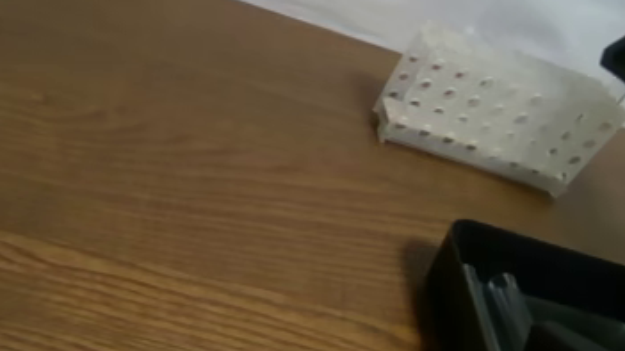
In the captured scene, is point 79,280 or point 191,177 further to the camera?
point 191,177

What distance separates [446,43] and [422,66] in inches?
1.20

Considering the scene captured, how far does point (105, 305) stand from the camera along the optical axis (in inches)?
10.86

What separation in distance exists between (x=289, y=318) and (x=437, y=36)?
269 millimetres

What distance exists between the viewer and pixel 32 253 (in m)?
0.278

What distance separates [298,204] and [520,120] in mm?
217

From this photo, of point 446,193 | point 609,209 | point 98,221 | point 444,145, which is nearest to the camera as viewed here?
point 98,221

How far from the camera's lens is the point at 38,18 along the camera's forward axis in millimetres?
431

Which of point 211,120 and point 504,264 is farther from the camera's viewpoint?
point 211,120

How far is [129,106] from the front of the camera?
0.397 m

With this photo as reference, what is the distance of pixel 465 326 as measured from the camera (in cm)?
32.4

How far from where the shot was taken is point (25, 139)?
332 millimetres

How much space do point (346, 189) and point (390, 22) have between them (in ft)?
0.928

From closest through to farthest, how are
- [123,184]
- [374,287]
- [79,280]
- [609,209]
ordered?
[79,280]
[123,184]
[374,287]
[609,209]

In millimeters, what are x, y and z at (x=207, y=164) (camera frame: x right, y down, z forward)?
(-72, -7, 385)

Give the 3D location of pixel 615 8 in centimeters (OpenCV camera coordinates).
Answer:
(31.9, -17.9, 64.9)

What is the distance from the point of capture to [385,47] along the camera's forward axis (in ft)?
2.159

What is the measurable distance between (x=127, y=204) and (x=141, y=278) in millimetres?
53

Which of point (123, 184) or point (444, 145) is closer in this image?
point (123, 184)

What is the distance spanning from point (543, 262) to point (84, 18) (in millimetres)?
391

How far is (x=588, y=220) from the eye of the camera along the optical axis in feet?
1.772

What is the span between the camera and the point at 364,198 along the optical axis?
1.404ft

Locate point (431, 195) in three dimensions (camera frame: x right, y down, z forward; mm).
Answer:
(91, 15, 469)
